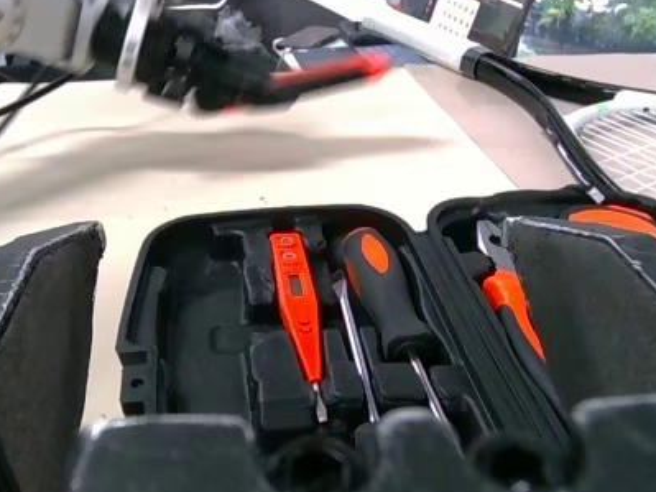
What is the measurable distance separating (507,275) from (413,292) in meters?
0.044

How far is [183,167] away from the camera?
43.7cm

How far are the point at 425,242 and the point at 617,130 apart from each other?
0.258 meters

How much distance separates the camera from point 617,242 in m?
0.080

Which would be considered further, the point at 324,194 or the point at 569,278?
the point at 324,194

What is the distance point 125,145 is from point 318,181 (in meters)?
0.146

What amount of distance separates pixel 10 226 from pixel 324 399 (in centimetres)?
22.9

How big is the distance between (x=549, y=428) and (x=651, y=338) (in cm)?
18.2

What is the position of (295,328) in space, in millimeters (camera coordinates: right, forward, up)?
(-15, 284, -35)

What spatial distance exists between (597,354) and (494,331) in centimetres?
20.1

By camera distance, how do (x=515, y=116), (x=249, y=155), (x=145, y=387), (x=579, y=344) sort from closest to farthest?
(x=579, y=344) < (x=145, y=387) < (x=249, y=155) < (x=515, y=116)

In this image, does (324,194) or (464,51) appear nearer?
(324,194)

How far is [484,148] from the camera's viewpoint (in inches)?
19.33

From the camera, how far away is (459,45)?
0.616 metres

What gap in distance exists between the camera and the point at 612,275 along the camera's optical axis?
3.10 inches

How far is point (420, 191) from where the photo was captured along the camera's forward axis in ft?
1.404

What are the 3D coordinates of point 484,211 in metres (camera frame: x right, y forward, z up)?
(0.085, 0.367, 0.020)

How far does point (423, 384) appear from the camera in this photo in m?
0.264

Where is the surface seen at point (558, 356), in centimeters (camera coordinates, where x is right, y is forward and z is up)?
(3.2, 9.4, -1.5)

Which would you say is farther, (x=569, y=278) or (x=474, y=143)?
(x=474, y=143)

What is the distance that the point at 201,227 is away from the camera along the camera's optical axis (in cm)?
33.8

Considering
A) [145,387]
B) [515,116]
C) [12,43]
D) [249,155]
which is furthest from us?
[515,116]

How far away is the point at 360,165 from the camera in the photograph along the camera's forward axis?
456 mm
